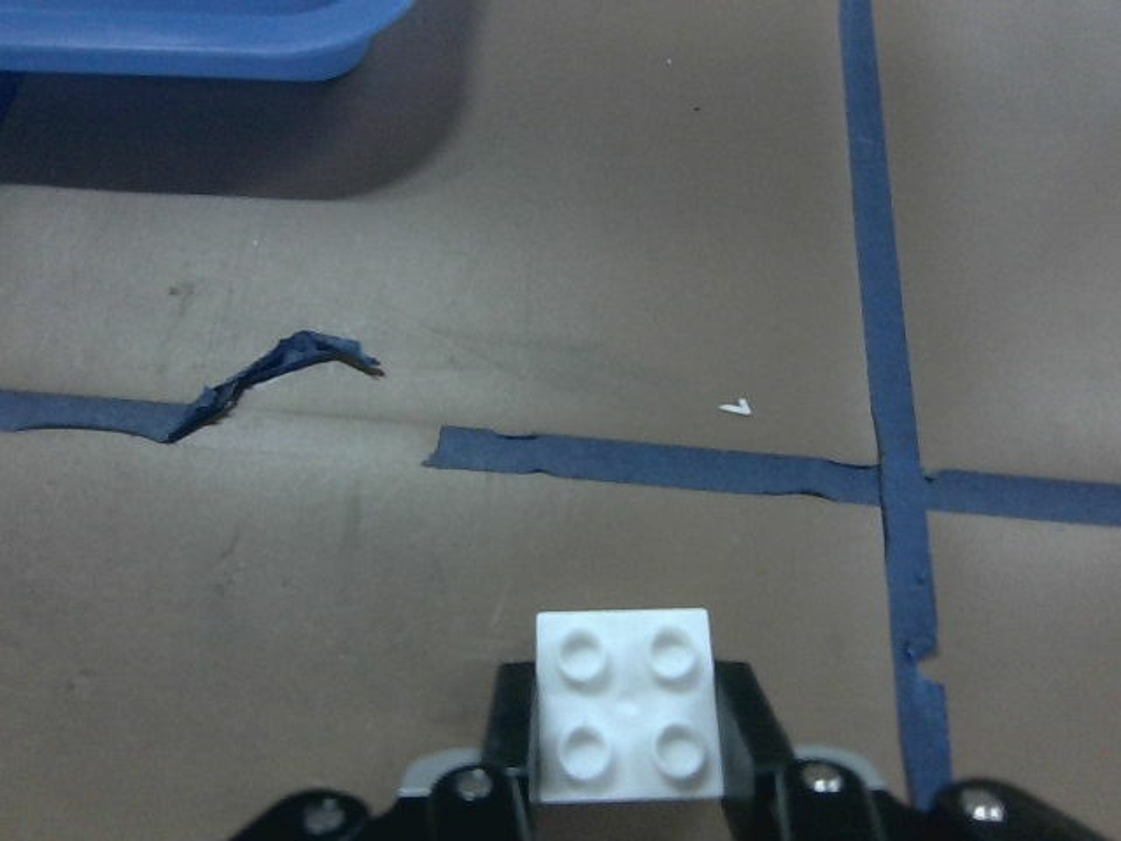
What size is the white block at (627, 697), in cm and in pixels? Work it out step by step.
Actual size ≈ 3.2 cm
Edges: (625, 612), (630, 799)
Size in pixels = sqrt((630 - 625)^2 + (799 - 612)^2) = 187 px
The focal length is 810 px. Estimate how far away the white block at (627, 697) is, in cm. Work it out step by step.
Distance from the camera = focal length * actual size / size in pixels = 810 * 3.2 / 187 = 13.9 cm
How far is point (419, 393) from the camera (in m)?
0.19
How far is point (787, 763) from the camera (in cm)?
11.9
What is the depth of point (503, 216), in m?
0.21
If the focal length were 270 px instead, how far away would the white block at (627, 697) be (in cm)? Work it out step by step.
Distance from the camera = focal length * actual size / size in pixels = 270 * 3.2 / 187 = 4.6 cm
